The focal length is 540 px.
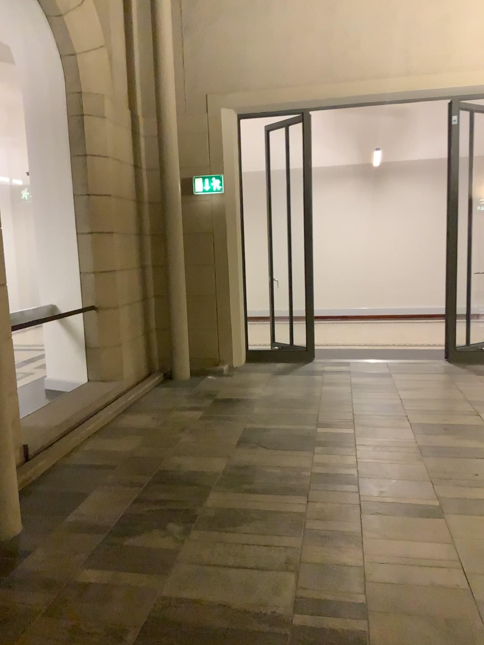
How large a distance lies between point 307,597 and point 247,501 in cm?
91

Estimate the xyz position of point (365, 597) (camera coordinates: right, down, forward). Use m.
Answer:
(0.54, 1.21, 2.31)

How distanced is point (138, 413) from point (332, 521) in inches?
99.7

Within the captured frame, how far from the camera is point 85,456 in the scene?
3953 millimetres

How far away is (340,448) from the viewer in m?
3.94

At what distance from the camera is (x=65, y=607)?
231 cm

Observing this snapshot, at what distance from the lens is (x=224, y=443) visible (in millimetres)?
4145

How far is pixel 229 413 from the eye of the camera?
489cm

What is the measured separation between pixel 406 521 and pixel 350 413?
5.97ft

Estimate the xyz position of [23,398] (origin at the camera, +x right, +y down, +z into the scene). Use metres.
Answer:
(-1.67, 0.63, 4.11)

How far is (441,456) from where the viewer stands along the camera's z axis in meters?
3.73

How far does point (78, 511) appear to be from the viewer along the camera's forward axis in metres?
3.12

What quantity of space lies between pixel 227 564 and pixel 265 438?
66.0 inches

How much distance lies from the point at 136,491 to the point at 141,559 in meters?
0.76

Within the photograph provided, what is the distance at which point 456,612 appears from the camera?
2.20 m

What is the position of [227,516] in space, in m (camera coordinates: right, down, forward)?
(-0.08, 1.13, 3.02)

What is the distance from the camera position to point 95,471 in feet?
12.1
